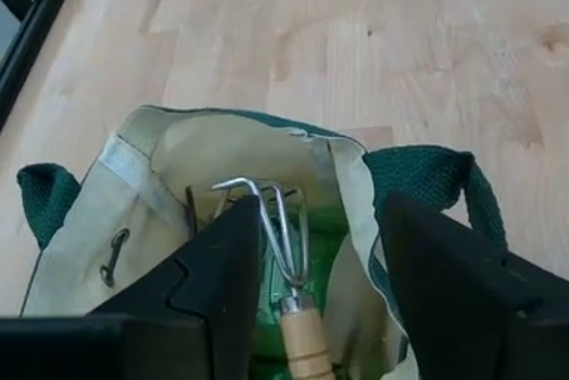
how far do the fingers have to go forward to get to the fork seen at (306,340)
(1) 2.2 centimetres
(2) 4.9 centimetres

(2)

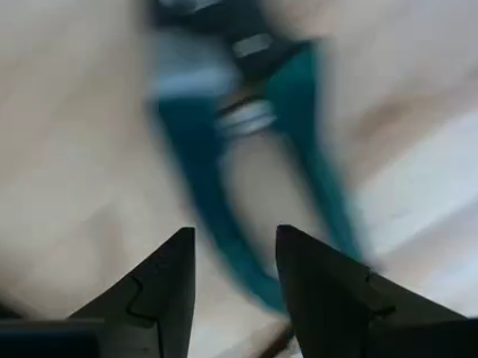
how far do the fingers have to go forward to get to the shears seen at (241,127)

0.9 centimetres

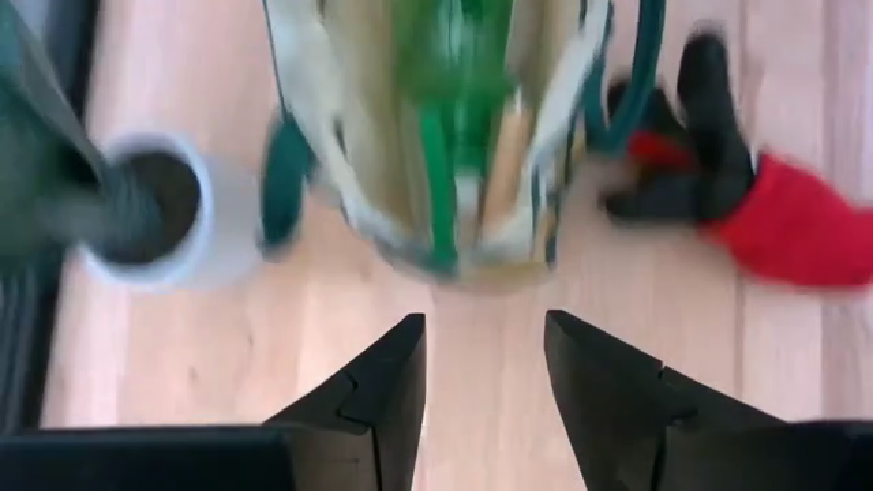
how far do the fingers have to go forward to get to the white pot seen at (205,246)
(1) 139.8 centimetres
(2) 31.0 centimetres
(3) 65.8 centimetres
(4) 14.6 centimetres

(4)

